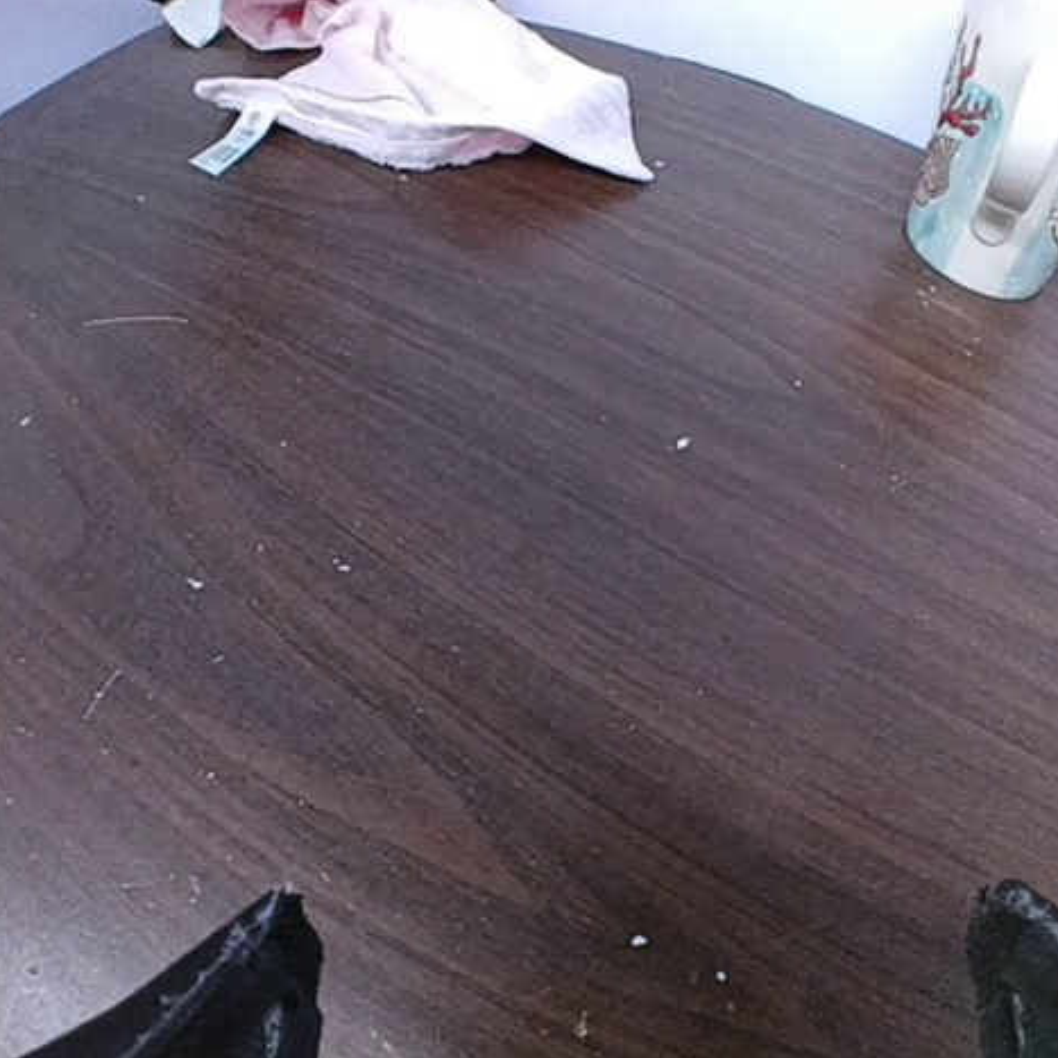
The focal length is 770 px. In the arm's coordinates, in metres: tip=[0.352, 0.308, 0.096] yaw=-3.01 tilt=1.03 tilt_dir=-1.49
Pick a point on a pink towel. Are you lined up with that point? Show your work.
Pink towel: at (424, 82)
Spot straight below the gripper: (615, 970)
Offset right in the image ≈ -0.110 m
Offset up in the image ≈ 0.401 m
Image right, in the arm's axes = (cos(yaw), sin(yaw)) = (cos(-3.01), sin(-3.01)) = (-0.991, -0.131)
Image up, in the arm's axes = (-sin(yaw), cos(yaw)) = (0.131, -0.991)
Move = offset right · image right + offset up · image up = -0.110 · (-0.991, -0.131) + 0.401 · (0.131, -0.991) = (0.162, -0.383) m
Goal = tip + move = (0.352, 0.308) + (0.162, -0.383) = (0.514, -0.075) m
Length of the move = √(0.162² + (-0.383)²) = 0.416 m
Lined up (within 0.02 m)? 0.416 ≥ 0.02, so no
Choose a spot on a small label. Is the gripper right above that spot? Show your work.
Small label: at (252, 123)
Spot straight below the gripper: (615, 970)
Offset right in the image ≈ -0.203 m
Offset up in the image ≈ 0.370 m
Image right, in the arm's axes = (cos(yaw), sin(yaw)) = (cos(-3.01), sin(-3.01)) = (-0.991, -0.131)
Image up, in the arm's axes = (-sin(yaw), cos(yaw)) = (0.131, -0.991)
Move = offset right · image right + offset up · image up = -0.203 · (-0.991, -0.131) + 0.370 · (0.131, -0.991) = (0.250, -0.340) m
Goal = tip + move = (0.352, 0.308) + (0.250, -0.340) = (0.602, -0.032) m
Length of the move = √(0.250² + (-0.340)²) = 0.422 m
Lined up (within 0.02 m)? 0.422 ≥ 0.02, so no
